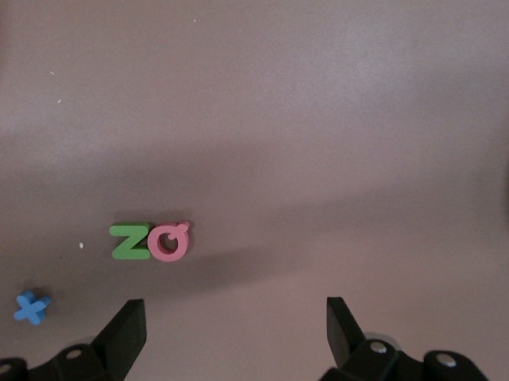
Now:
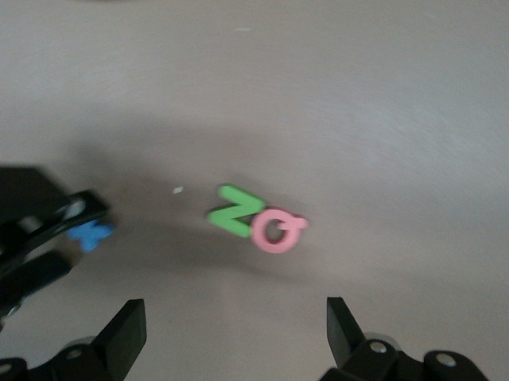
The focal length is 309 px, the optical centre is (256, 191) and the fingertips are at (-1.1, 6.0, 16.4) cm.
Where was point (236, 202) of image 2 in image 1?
[126, 235]
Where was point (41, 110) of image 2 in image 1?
out of view
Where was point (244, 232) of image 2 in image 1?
[146, 254]
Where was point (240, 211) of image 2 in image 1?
[134, 240]
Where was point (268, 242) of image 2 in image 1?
[167, 254]
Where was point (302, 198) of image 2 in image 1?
[176, 207]
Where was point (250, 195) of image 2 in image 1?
[133, 225]
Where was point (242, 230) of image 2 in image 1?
[144, 253]
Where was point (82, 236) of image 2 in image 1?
[26, 314]
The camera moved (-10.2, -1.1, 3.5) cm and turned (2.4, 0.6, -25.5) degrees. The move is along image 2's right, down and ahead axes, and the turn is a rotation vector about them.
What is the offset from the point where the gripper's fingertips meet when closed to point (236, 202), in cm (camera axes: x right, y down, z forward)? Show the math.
In image 1: (126, 235)
Lens distortion: small
Without the rotation = (126, 235) rotated by (-2.4, -0.6, 25.5) degrees = (113, 186)
Disparity in x = 113 - 236 = -123 px
Pixels from centre = 113 - 256 = -143 px
Depth = (focal length × move right - pixels from centre × move ahead) / disparity = (309 × (-10.2) - (-143) × 3.5) / (-123) = (-3151.8 - (-500.5)) / (-123) = -2651.3 / (-123) = 21.6 cm
Right of the camera = (x - centre x) × depth / focal length = (236 - 256) × 21.6 / 309 = -1.4 cm
Down from the camera = (y - centre y) × depth / focal length = (202 - 191) × 21.6 / 309 = 0.8 cm
From the fingertips = (right, down, depth) - fingertips = (-1.4, 0.8, 21.6) - (-1.1, 6.0, 16.4) = (-0.3, -5.2, 5.2) cm
Would the fingertips close on that exact spot? no
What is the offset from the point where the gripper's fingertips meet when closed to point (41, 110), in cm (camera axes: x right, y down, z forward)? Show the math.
In image 1: out of view, so can't triangulate
Depth ≈ 21.2 cm
Right of the camera ≈ -14.9 cm
Down from the camera ≈ -5.7 cm
From the fingertips = (right, down, depth) - fingertips = (-14.9, -5.7, 21.2) - (-1.1, 6.0, 16.4) = (-13.8, -11.7, 4.8) cm
Would the fingertips close on that exact spot? no
